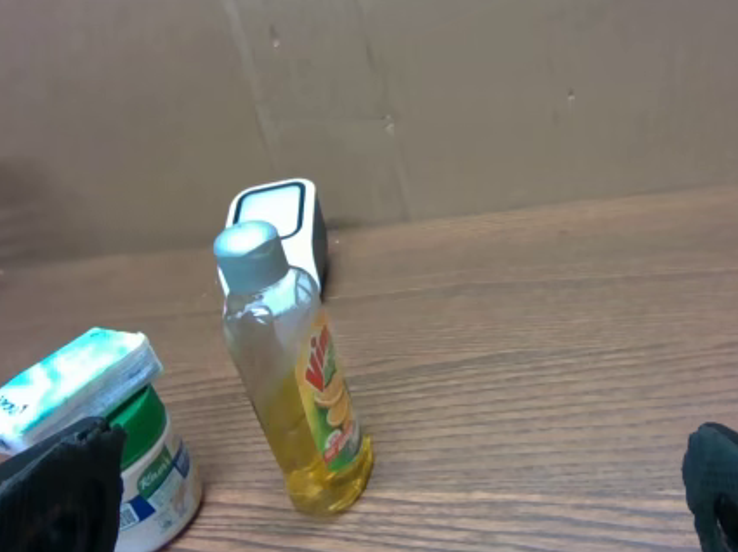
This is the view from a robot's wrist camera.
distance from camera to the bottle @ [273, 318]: 26.1 centimeters
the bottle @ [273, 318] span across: 4.7 centimeters
